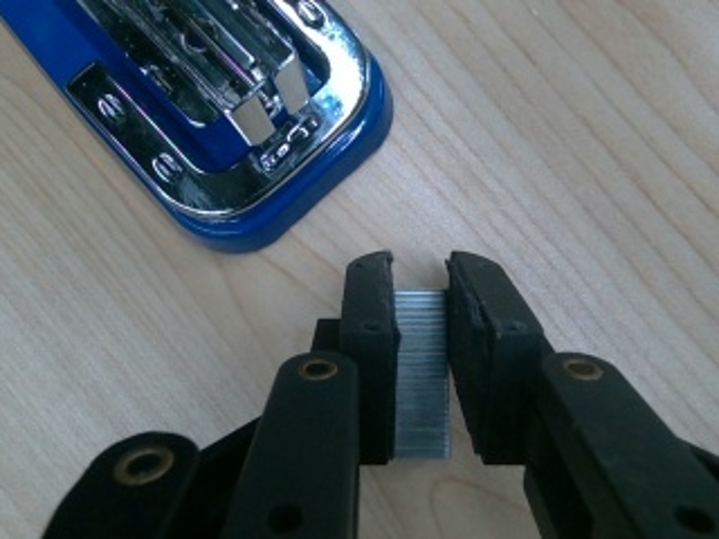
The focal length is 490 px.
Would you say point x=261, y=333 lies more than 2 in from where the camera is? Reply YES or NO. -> YES
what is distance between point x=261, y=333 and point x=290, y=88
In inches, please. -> 2.1
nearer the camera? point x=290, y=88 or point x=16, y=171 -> point x=290, y=88
